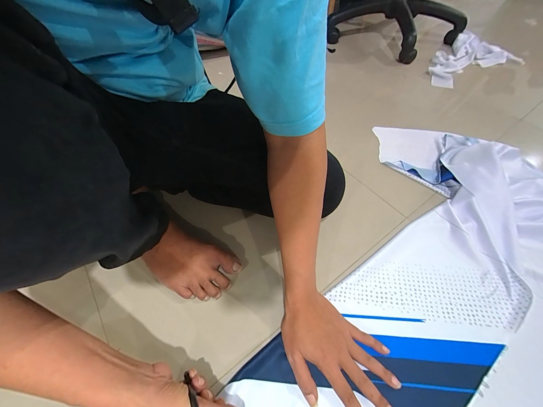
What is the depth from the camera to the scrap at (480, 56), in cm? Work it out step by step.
Edges: (431, 85), (516, 56)
Physical size across the view: about 33.5 cm
Size in pixels = sqrt((516 - 431)^2 + (85 - 56)^2) = 90 px
Focal length: about 230 px
Distance from the camera = focal length * physical size / size in pixels = 230 * 33.5 / 90 = 85.6 cm
